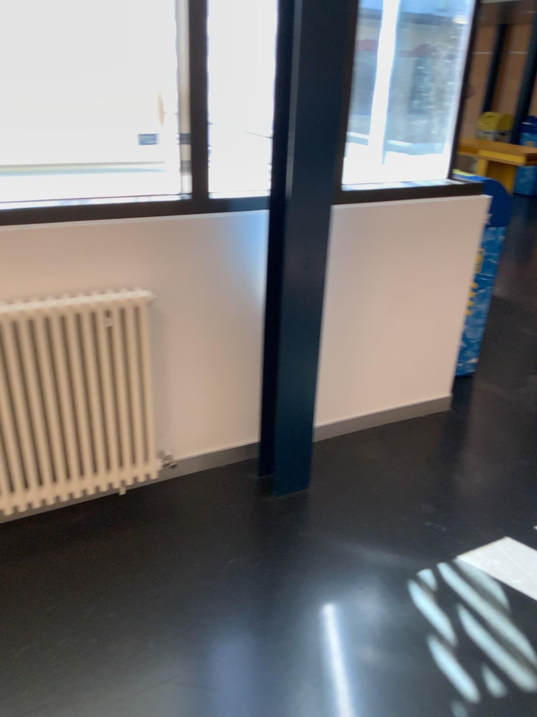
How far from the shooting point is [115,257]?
199cm

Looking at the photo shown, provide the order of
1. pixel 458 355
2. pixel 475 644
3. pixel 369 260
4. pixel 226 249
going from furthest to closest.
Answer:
pixel 458 355 > pixel 369 260 > pixel 226 249 > pixel 475 644

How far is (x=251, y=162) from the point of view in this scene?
196 cm

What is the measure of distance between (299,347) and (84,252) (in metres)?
0.80

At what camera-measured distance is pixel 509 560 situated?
2.09m

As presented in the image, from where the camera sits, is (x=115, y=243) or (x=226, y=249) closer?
(x=115, y=243)

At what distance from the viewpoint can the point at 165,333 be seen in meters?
2.19

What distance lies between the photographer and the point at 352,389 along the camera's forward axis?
276 centimetres

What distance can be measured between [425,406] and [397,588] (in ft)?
4.18

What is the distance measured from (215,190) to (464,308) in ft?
5.85

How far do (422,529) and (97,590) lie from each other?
116 centimetres

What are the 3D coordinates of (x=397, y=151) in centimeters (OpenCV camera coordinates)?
(54, -82, 245)

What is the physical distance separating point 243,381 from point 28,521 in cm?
94

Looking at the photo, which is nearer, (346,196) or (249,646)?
(249,646)

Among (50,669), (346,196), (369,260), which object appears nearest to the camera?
(50,669)

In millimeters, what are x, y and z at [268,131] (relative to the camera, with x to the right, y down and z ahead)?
(4, -682, 1850)

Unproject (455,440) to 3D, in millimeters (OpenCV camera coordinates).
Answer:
(883, 416, 2777)

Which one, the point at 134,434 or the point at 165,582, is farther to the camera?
the point at 134,434

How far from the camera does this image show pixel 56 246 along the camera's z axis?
188 centimetres

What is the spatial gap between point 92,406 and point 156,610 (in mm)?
708

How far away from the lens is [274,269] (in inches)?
77.8

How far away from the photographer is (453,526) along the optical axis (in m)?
2.22

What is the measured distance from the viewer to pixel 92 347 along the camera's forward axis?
1996 millimetres
